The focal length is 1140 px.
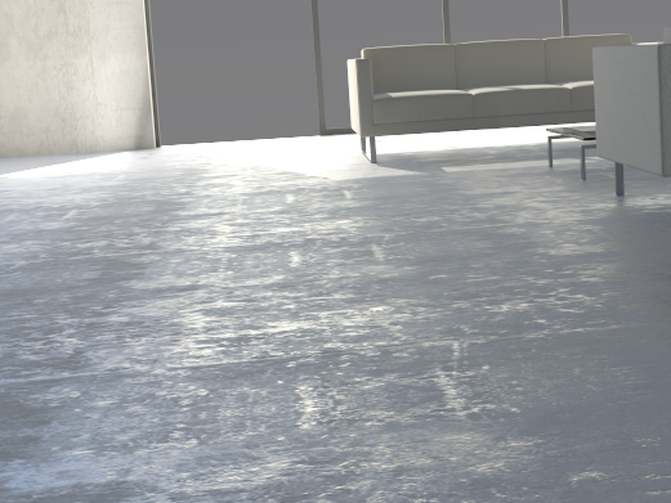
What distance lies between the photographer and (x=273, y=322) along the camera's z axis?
273 cm

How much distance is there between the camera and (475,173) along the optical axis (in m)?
5.61

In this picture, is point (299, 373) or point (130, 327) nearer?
point (299, 373)

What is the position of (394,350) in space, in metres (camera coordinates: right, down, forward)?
(0.12, 0.20, 2.39)

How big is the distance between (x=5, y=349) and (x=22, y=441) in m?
0.71

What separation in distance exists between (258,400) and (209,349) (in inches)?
16.9

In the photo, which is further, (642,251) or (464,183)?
(464,183)

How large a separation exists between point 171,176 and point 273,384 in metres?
4.33

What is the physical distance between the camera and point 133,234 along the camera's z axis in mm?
4307

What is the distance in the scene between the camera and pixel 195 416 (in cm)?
206

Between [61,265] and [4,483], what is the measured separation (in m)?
1.99

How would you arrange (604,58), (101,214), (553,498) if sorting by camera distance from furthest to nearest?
1. (101,214)
2. (604,58)
3. (553,498)

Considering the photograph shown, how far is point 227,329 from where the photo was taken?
2686 millimetres

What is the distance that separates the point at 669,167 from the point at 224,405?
2116 millimetres

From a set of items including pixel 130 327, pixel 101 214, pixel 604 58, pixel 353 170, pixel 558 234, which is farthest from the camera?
pixel 353 170

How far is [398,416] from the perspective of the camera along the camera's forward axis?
1963 mm

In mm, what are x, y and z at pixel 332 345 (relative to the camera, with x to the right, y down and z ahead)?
(-4, 199, 2471)

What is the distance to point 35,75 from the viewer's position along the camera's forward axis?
339 inches

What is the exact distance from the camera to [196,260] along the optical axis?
3.65 meters

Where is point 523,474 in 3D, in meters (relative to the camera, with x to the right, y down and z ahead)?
(0.27, 0.32, 1.66)

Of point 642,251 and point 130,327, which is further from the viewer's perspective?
point 642,251

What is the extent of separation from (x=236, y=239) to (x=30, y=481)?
225 cm

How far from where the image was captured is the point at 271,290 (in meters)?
3.10
